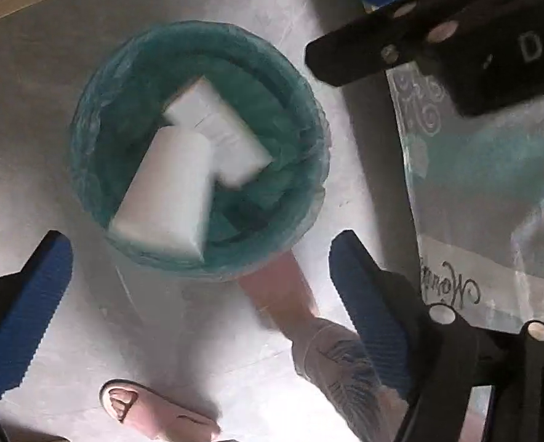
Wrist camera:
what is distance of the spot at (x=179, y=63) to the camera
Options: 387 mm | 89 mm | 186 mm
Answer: 387 mm
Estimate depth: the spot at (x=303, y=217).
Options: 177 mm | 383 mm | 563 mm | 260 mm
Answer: 383 mm
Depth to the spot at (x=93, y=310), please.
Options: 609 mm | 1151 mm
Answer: 609 mm
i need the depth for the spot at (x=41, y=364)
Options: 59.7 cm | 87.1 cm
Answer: 59.7 cm
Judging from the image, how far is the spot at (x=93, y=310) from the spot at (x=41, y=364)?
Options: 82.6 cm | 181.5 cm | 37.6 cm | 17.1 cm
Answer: 17.1 cm
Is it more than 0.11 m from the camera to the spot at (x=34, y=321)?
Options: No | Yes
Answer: No
